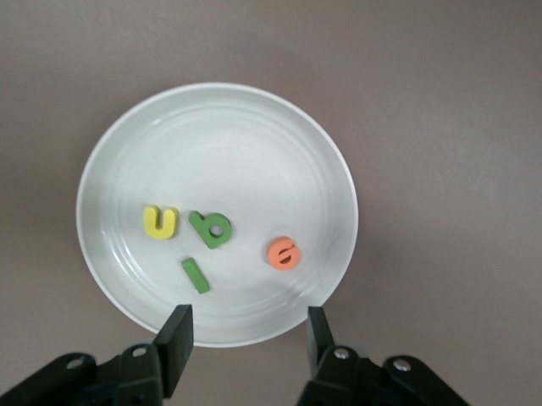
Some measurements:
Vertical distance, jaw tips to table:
10.6 cm
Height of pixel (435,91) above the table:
0.0 cm
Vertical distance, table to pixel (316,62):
0.0 cm
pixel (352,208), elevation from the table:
2.4 cm
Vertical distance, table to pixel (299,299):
1.6 cm
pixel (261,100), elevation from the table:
2.0 cm
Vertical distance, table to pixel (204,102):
1.5 cm
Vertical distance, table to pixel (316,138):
2.0 cm
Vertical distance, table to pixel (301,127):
1.8 cm
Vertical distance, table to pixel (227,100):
1.6 cm
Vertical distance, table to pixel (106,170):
1.8 cm
